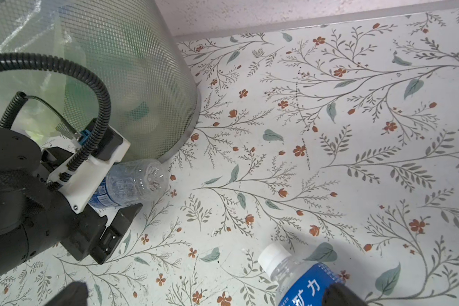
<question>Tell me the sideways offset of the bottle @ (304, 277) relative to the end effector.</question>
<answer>0.085 m right or so.</answer>
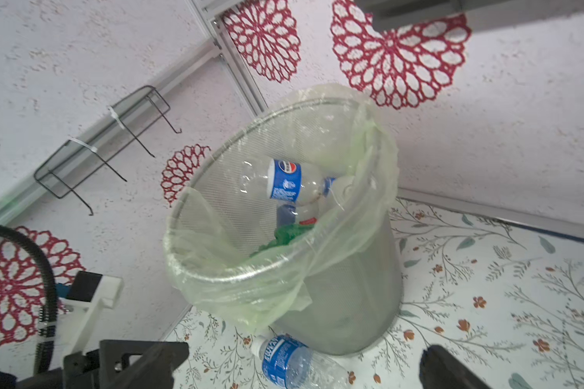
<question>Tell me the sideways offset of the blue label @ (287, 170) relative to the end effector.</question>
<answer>0.020 m left or so.</answer>
